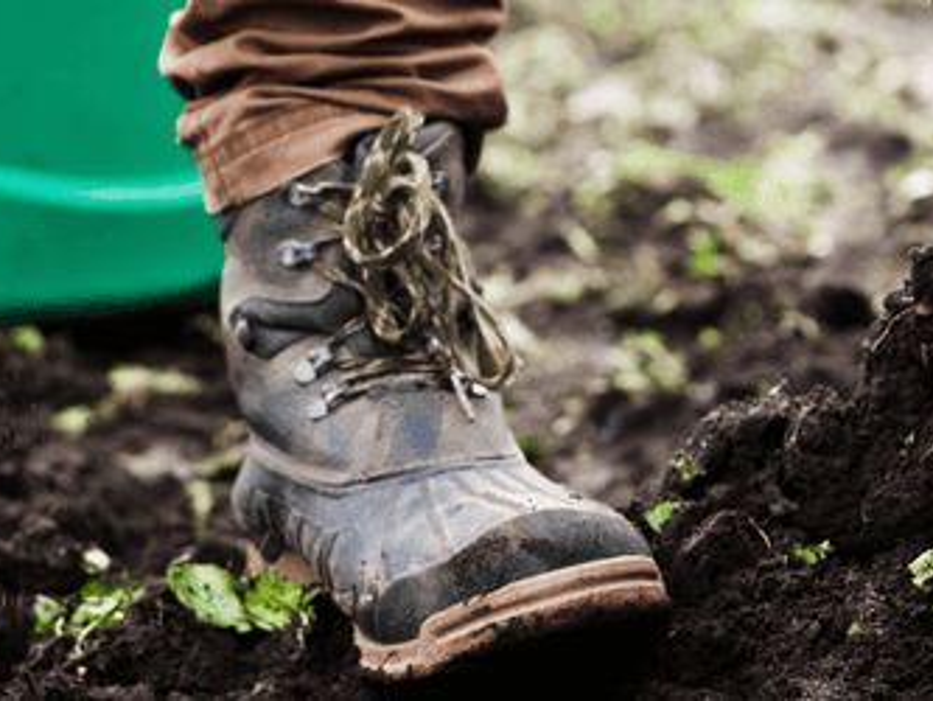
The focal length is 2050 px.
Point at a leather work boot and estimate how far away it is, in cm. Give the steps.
Pixel: (404, 419)
Edges: (298, 178), (500, 649)
Size in the image = sqrt((500 - 298)^2 + (649 - 178)^2) = 512 px
Actual size: about 21.4 cm
Distance = focal length * actual size / size in the image = 2050 * 21.4 / 512 = 85.7 cm
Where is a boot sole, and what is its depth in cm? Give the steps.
Pixel: (522, 615)
Edges: (360, 663), (662, 576)
Size in the image = sqrt((662 - 360)^2 + (663 - 576)^2) = 314 px
Actual size: about 11.7 cm
Distance = focal length * actual size / size in the image = 2050 * 11.7 / 314 = 76.4 cm
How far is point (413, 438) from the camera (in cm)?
85.2
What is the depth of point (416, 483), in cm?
84.0
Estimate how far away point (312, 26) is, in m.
0.880
